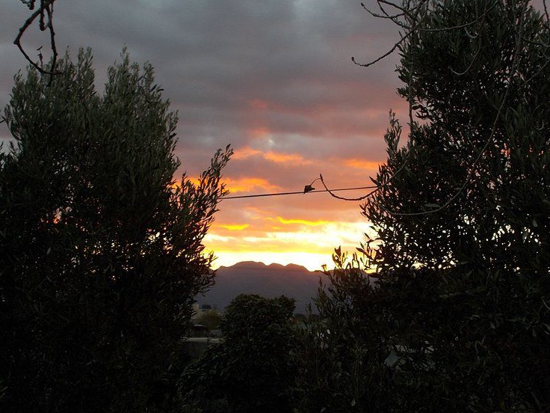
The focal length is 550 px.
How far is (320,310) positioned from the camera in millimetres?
12772

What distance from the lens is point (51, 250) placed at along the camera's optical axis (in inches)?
479

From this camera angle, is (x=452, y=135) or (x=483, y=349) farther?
(x=452, y=135)

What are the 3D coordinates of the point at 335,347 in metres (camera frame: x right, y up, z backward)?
(1.32, -3.09, -12.10)

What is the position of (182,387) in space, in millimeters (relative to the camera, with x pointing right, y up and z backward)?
(-3712, -7263, -22270)

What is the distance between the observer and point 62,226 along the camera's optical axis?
12490 mm

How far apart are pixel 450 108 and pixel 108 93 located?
8.60 meters

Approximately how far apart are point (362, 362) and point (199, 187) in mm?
5582

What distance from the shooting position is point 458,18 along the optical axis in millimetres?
12726

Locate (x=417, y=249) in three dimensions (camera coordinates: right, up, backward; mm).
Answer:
(3085, -931, -11898)

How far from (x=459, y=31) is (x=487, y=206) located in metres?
4.21

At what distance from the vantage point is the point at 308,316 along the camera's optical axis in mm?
12566

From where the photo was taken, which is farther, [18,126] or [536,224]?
[18,126]

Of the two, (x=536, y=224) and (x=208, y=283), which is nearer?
(x=536, y=224)

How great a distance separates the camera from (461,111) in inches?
497

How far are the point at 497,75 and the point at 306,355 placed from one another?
7.56 meters

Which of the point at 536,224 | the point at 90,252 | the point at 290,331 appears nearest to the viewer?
the point at 536,224

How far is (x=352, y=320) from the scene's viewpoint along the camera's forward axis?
12466mm

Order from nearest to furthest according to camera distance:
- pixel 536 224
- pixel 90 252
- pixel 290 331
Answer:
pixel 536 224 < pixel 90 252 < pixel 290 331

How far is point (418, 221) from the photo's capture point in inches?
457

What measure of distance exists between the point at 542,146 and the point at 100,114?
969cm

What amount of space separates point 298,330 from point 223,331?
10056mm

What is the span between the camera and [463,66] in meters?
12.2
